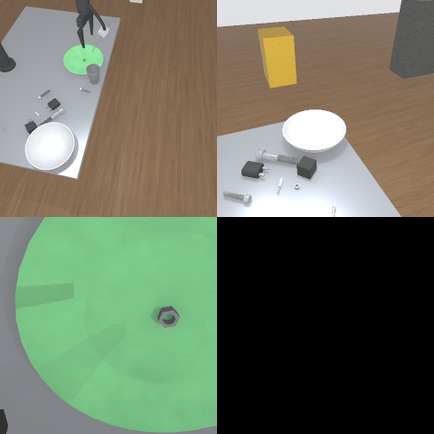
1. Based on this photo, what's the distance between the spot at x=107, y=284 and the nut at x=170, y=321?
About 2.0 inches
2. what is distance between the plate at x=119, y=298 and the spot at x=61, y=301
About 1.6 inches
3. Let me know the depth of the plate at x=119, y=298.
About 7.6 inches
